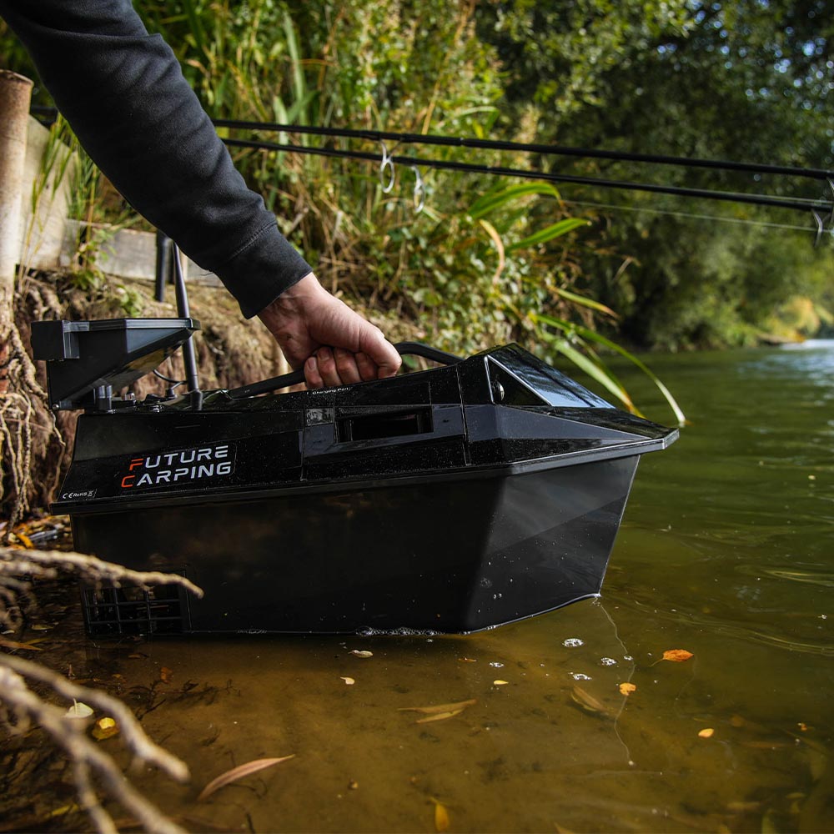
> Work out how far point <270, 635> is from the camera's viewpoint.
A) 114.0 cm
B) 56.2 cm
A
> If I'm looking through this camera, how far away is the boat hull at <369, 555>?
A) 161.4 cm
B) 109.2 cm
B
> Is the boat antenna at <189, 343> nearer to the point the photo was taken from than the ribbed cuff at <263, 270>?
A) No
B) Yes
A
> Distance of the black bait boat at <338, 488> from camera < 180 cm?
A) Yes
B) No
A
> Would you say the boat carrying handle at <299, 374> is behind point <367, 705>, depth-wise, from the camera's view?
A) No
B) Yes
B
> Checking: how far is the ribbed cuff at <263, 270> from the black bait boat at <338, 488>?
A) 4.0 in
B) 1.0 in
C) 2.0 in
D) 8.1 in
D
